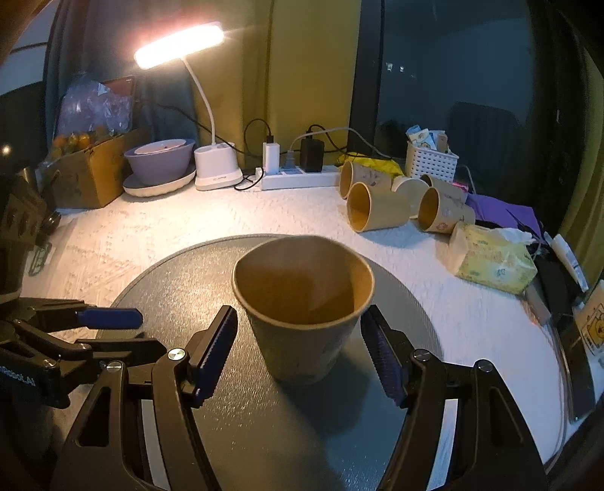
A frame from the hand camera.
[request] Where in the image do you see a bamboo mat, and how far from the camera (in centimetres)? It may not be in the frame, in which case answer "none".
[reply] none
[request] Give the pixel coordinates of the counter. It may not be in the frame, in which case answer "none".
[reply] x=151, y=227
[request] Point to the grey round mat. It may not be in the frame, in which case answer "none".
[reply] x=181, y=279
